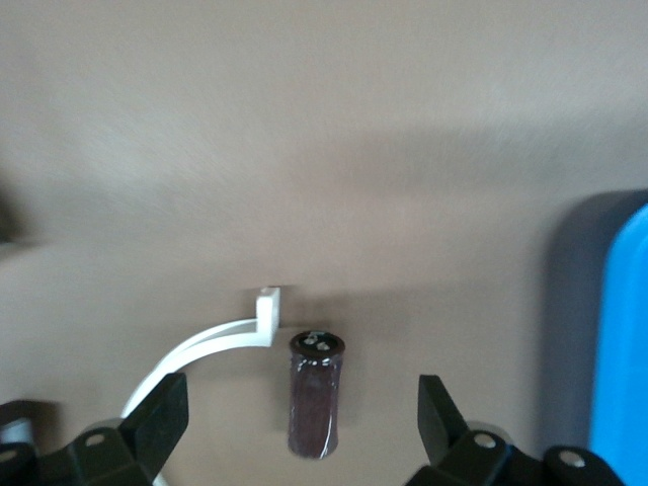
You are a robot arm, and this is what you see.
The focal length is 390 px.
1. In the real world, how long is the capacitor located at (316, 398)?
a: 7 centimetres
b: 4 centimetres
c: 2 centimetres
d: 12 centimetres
a
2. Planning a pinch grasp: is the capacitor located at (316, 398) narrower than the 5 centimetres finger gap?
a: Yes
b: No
a
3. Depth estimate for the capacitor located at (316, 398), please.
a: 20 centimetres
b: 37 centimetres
a
